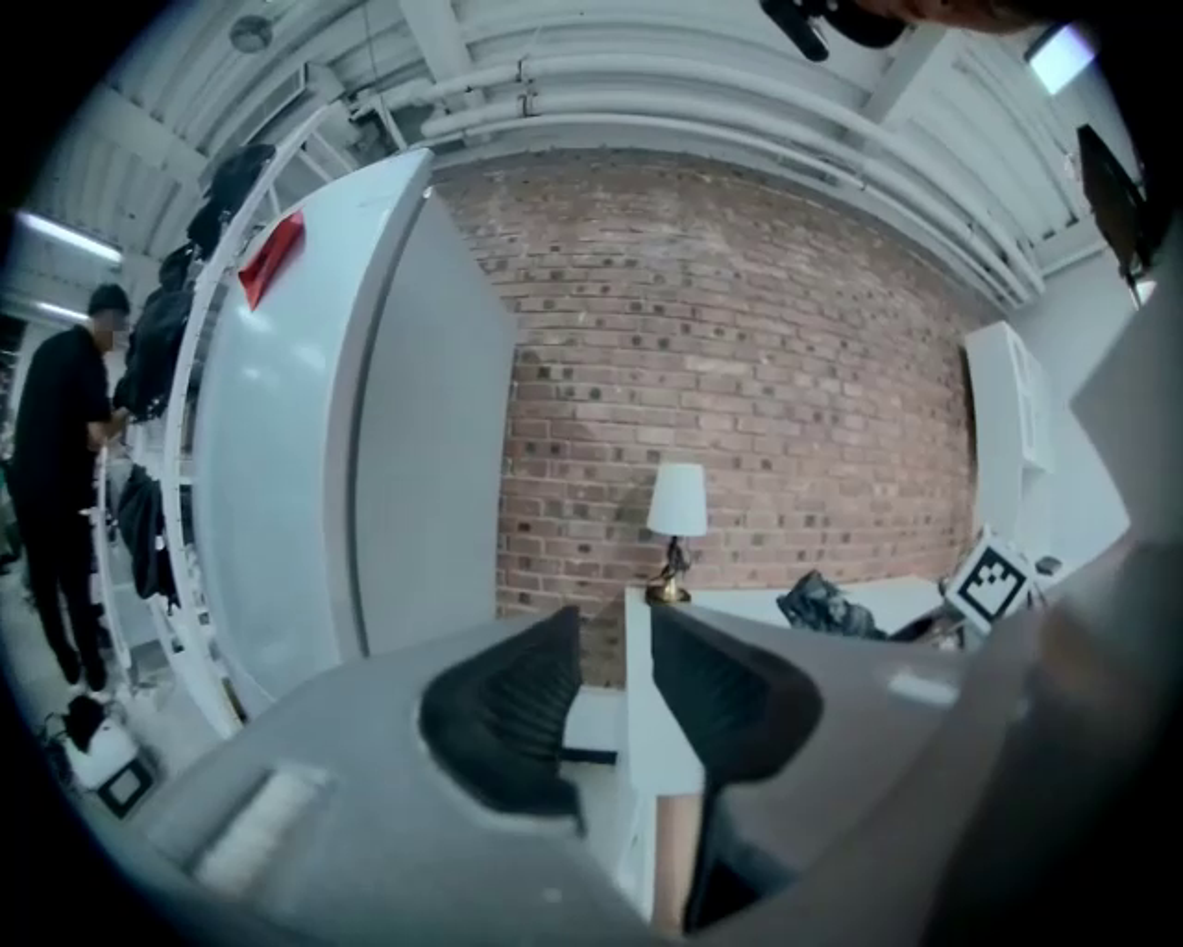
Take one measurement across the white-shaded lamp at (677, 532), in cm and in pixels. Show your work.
Actual size ≈ 11.5 cm
Opposite edges: (658, 532), (705, 532)
Apparent size = 705 - 658 = 47 px
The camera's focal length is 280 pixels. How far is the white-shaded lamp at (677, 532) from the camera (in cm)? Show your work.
Distance from the camera = focal length * actual size / apparent size = 280 * 11.5 / 47 = 68.5 cm
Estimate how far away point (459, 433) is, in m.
0.503
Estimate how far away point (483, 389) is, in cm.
59.0
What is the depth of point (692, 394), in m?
0.801
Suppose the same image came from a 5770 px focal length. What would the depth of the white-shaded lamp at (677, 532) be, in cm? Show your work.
Distance from the camera = focal length * actual size / apparent size = 5770 * 11.5 / 47 = 1411.8 cm
